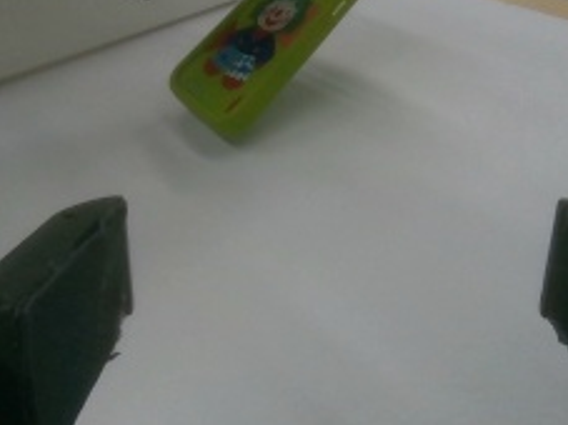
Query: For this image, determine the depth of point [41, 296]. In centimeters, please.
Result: I'd say 6.4 centimeters.
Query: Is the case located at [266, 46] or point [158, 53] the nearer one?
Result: The case located at [266, 46] is nearer.
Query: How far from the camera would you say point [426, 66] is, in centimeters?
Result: Close to 37.3 centimeters.
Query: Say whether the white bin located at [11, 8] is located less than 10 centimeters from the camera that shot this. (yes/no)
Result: No
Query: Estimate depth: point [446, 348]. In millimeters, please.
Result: About 213 millimeters.
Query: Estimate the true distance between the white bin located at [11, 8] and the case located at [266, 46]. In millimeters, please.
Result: roughly 179 millimeters
